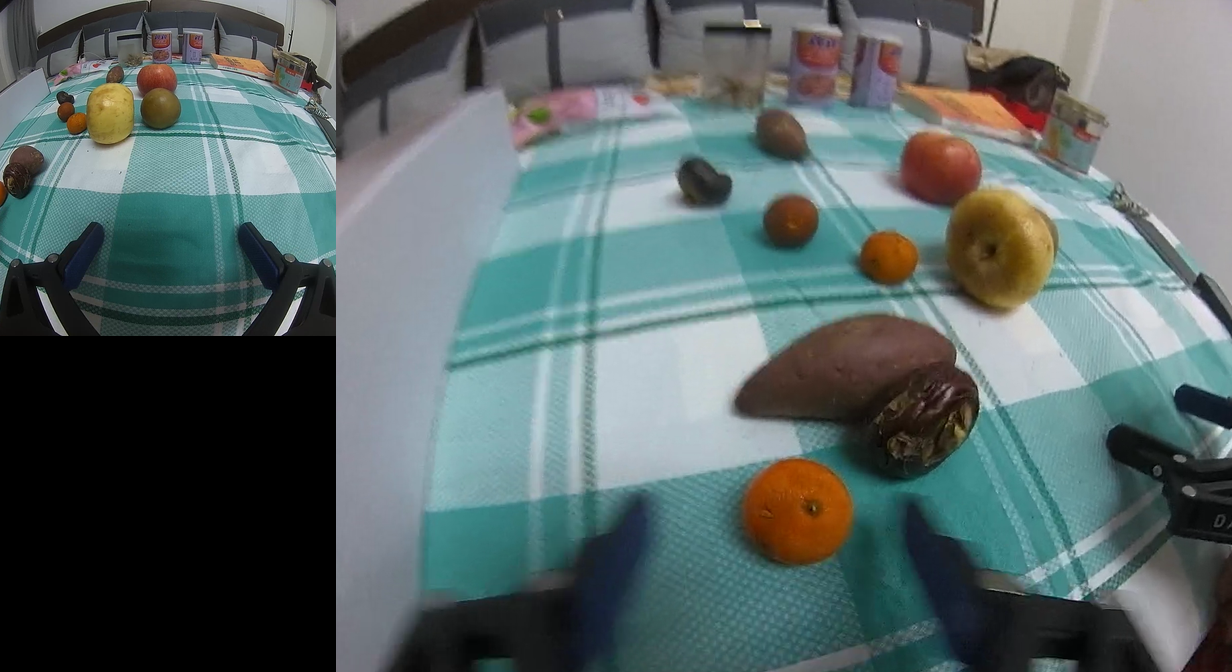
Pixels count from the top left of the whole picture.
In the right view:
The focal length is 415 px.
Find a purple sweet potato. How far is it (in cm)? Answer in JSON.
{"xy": [846, 367], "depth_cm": 14.1}
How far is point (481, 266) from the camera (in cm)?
21.8
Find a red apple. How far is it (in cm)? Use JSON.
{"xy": [939, 159], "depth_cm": 25.8}
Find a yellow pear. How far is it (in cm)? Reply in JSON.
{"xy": [1000, 257], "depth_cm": 18.4}
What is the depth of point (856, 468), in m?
0.149
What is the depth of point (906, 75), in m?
1.054
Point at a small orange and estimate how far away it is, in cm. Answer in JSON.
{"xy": [796, 511], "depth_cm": 11.4}
